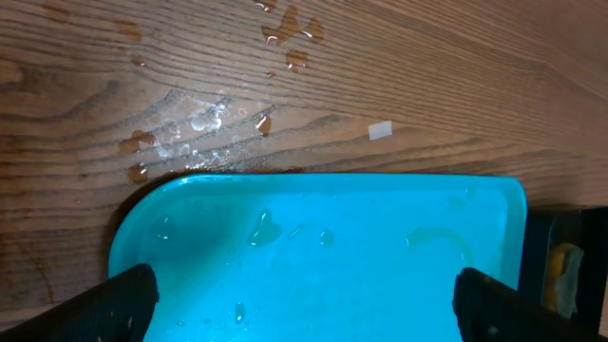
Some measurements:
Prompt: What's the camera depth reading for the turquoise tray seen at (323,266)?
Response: Approximately 24.0 cm

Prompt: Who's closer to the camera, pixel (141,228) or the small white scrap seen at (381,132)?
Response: Pixel (141,228)

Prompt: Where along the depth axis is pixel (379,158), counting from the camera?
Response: Approximately 26.0 cm

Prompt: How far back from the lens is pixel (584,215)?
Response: Approximately 44.0 cm

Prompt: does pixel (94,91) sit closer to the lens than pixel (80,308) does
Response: No

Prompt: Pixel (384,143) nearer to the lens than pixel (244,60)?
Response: No

